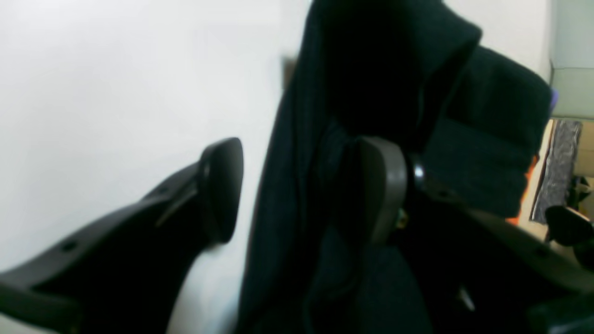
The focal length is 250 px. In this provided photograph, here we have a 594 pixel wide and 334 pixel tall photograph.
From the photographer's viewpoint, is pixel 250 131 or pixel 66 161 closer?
pixel 66 161

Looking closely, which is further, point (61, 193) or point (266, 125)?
point (266, 125)

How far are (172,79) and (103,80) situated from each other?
0.070ft

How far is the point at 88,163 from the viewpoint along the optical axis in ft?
0.277

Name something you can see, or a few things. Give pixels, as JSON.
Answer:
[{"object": "shirt", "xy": [482, 153]}]

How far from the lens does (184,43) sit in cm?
9.5

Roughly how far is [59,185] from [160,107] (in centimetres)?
4.1

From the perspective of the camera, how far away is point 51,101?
0.076 m

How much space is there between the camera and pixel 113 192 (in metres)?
0.090

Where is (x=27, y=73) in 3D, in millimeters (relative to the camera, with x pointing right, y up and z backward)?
(-81, 28, -72)

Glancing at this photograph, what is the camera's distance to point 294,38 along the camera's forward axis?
0.388 feet

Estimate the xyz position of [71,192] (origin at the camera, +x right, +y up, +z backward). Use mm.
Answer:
(-77, -8, -83)

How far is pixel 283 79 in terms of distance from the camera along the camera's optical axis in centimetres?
11.6

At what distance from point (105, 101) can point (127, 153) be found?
0.019 meters

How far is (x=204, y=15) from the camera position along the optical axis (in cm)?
9.7

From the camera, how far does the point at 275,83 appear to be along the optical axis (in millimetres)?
117

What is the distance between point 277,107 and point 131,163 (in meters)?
0.062
